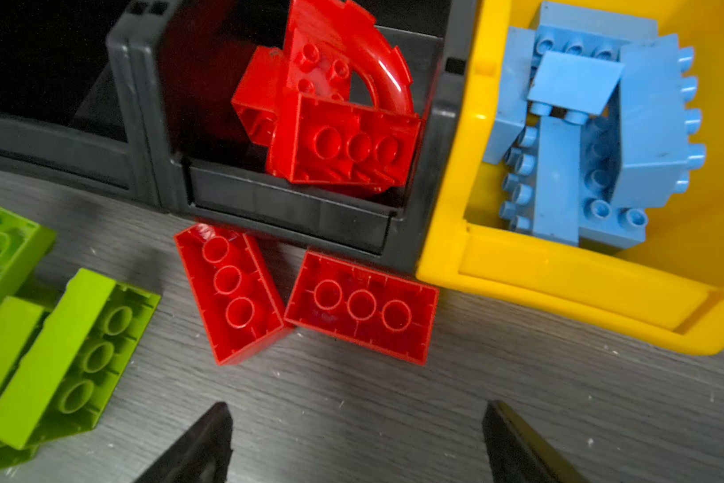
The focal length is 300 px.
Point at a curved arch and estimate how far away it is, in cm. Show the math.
Pixel: (381, 69)
Edges: (289, 12), (410, 76)
Size in pixels = sqrt((410 - 289)**2 + (76 - 12)**2) = 137 px
Physical size ~ 6.8 cm
Depth = focal length * physical size / size in pixels = 300 * 6.8 / 137 = 14.9 cm
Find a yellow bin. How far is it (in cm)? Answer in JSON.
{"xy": [552, 272], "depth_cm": 11.8}
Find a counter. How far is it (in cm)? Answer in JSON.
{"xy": [598, 392], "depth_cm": 14.1}
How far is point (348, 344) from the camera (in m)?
0.149
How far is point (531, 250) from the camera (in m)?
0.117
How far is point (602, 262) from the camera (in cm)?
11.6
